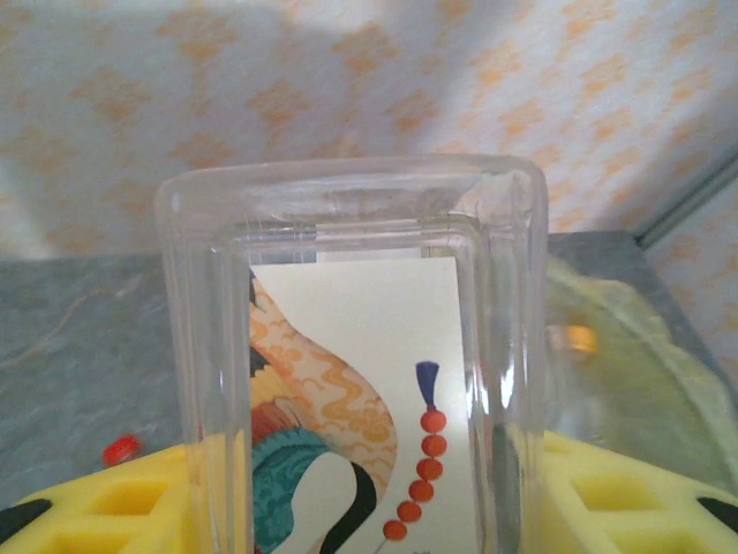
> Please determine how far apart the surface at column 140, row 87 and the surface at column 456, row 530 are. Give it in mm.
Roughly 428 mm in a straight line.
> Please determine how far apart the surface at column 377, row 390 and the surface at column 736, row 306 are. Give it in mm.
Roughly 886 mm in a straight line.
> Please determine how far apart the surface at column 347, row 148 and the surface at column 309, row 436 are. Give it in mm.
Roughly 465 mm in a straight line.
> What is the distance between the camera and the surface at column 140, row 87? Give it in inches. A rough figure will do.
The depth is 15 in.
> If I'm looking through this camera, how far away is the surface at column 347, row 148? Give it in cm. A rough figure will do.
It's roughly 50 cm from the lens.
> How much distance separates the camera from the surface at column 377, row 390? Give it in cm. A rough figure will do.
Its depth is about 7 cm.
